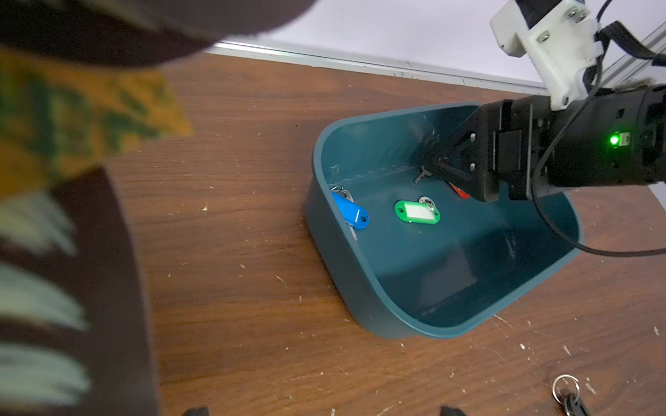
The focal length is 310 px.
Prompt: How much extra depth does pixel (661, 270) have over pixel (400, 294)?
Response: 19.3 cm.

Prompt: For pixel (419, 45) and pixel (591, 151), which is farther from the camera?
Response: Pixel (419, 45).

Prompt: Tell me if pixel (637, 340) is beyond 20 cm from the camera.
Response: Yes.

Prompt: Which is more close to camera, pixel (661, 161) or pixel (487, 113)?
Response: Pixel (661, 161).

Prompt: How far does pixel (637, 340) sit from pixel (487, 113)?
Response: 34.1 cm.

Prompt: Quick check: how far is pixel (661, 161) from pixel (591, 151)?
Response: 3.2 cm.

